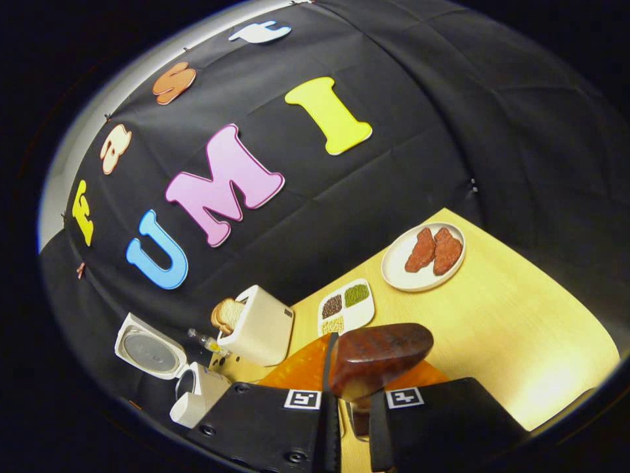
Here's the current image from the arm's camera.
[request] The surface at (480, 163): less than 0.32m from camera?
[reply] no
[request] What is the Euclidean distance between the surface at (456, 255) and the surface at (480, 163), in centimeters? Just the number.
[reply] 46.9
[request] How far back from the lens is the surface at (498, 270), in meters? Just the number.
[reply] 0.256
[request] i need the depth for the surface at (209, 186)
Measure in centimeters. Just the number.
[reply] 60.3
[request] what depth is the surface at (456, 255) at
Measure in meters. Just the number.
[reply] 0.337
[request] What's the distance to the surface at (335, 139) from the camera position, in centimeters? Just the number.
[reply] 56.1
